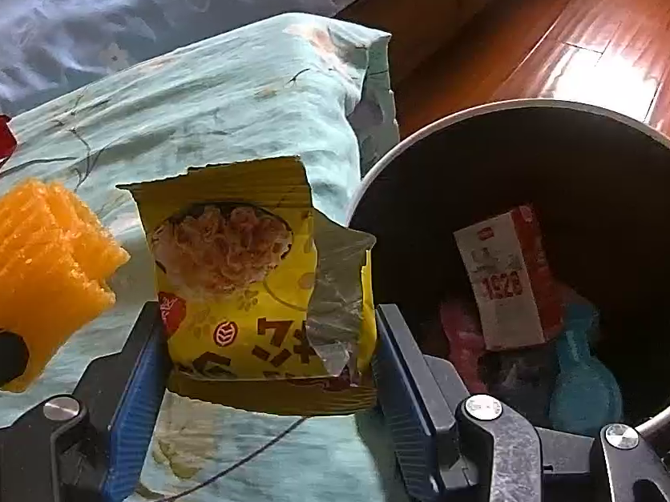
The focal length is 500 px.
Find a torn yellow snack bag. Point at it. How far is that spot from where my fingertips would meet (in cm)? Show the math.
Where the fingertips would meet: pixel (269, 323), depth ≈ 12.9 cm
Torn yellow snack bag: pixel (257, 279), depth ≈ 10.2 cm
Ahead = object depth − fingertip depth = 10.2 − 12.9 = -2.7 cm
Right of the fingertips ≈ -0.3 cm
Down from the fingertips ≈ -1.7 cm
Total distance = √(ahead² + right² + down²) = √((-2.7)² + (-0.3)² + (-1.7)²) = 3.2 cm
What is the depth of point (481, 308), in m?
0.284
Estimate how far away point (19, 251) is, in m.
0.147
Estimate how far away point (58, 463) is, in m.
0.062
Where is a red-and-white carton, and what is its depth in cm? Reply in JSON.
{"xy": [510, 279], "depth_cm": 26.7}
